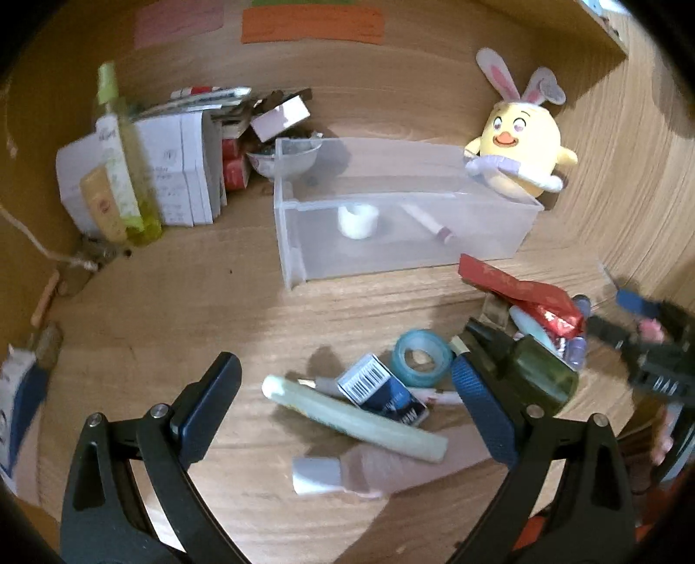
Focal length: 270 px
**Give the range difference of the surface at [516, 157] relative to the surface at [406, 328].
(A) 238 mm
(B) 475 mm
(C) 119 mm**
C

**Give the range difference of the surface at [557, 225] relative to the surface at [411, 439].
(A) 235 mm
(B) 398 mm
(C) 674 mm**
A

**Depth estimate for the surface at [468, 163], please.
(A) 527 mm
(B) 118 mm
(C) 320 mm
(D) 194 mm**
C

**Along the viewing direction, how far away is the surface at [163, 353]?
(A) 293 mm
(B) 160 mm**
B

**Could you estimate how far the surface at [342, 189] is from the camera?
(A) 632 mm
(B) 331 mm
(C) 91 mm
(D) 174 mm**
B

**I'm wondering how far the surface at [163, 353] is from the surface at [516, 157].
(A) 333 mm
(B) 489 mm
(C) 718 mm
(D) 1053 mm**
B

